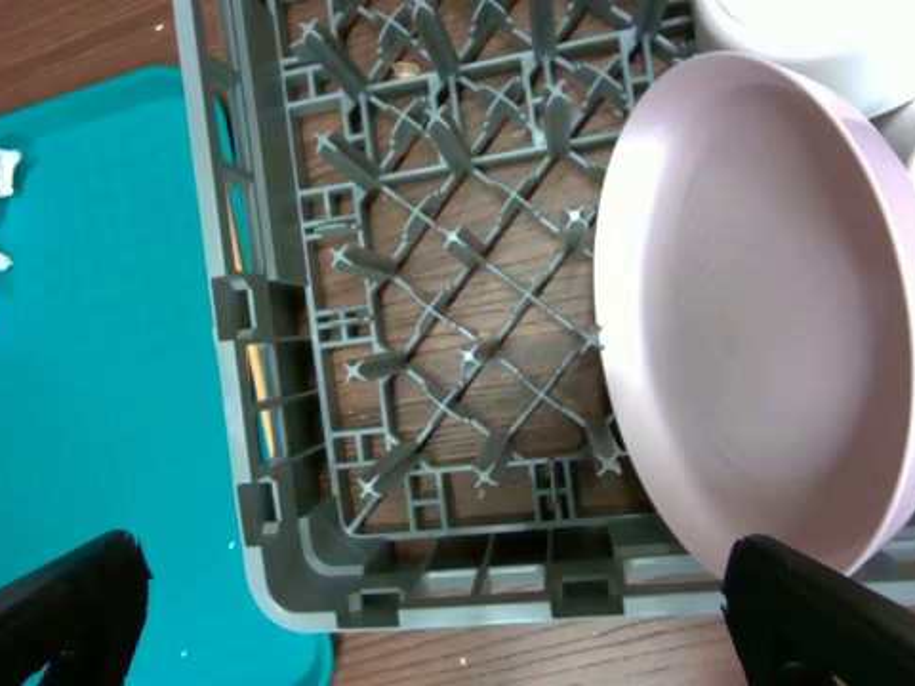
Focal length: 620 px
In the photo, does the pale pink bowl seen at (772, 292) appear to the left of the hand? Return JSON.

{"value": false}

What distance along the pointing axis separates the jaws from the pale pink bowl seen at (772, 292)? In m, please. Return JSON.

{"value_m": 0.132}

